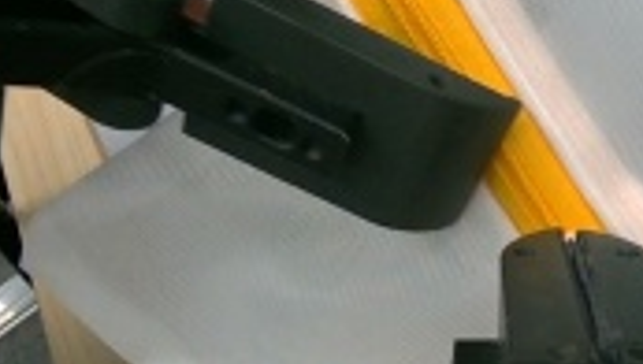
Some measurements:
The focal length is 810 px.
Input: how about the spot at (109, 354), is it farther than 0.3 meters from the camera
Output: No
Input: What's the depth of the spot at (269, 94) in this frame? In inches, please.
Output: 4.6 inches
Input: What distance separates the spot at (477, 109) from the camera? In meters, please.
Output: 0.117 meters
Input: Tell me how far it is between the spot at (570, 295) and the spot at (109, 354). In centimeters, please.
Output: 16.9 centimeters
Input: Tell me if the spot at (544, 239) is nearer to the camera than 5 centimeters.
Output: No
